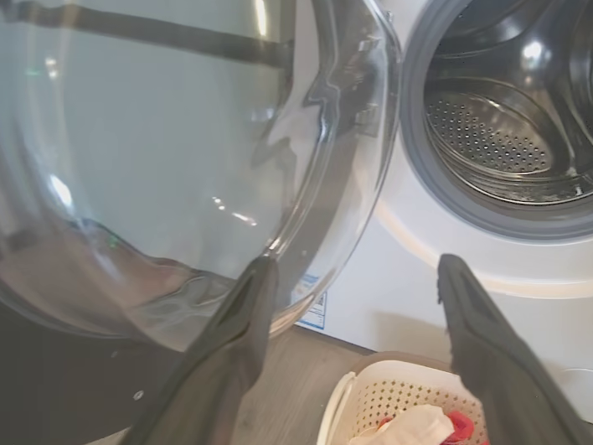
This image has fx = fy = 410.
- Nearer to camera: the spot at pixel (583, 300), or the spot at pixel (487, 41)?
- It looks like the spot at pixel (583, 300) is nearer.
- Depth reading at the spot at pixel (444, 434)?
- Approximately 482 mm.
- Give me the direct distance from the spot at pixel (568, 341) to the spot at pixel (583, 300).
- ~78 mm
